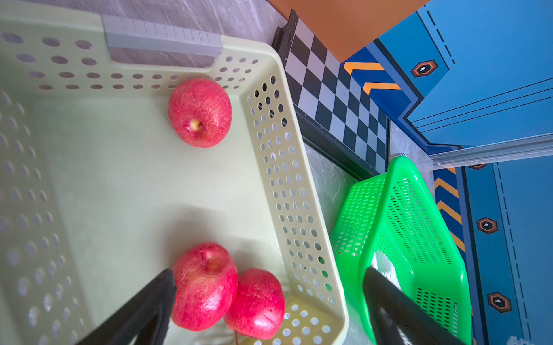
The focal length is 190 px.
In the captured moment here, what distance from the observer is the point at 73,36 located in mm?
116

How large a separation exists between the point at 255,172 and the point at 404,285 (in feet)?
1.493

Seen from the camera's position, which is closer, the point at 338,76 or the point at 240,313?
the point at 240,313

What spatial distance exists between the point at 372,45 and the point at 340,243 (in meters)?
0.374

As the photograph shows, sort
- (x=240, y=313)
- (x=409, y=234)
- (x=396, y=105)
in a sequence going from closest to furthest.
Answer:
(x=240, y=313) < (x=409, y=234) < (x=396, y=105)

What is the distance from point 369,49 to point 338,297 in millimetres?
434

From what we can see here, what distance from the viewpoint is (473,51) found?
37.1 centimetres

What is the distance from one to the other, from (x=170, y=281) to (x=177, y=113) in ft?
0.448

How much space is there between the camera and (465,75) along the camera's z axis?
16.61 inches

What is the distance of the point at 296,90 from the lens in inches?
10.99

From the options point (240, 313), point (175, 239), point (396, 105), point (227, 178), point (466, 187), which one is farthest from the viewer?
point (466, 187)

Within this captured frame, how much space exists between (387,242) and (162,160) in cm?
46.5

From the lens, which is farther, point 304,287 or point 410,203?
point 410,203

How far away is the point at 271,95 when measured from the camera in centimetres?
21.7

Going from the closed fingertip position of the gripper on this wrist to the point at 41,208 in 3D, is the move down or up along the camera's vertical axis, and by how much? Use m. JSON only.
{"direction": "up", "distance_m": 0.026}

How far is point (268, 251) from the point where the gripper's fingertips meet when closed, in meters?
0.166

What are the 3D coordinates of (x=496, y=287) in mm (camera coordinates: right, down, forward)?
(645, 315, 552)

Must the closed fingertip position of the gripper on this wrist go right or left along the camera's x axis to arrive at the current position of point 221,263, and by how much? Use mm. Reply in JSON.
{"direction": "left", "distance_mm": 42}

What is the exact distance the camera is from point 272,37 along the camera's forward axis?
1.048ft

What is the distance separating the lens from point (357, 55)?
0.422 m

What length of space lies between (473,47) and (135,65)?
1.819 feet

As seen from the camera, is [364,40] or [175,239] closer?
[175,239]

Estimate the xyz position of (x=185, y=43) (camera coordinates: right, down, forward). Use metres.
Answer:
(-0.064, -0.090, 0.146)

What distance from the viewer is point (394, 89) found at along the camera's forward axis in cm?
48.7

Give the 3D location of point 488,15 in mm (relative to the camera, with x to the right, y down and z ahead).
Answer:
(358, -237, 317)

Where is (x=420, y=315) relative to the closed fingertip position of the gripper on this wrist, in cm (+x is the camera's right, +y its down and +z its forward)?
(5.2, -0.3, -2.9)

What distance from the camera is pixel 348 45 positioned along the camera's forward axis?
0.403 m
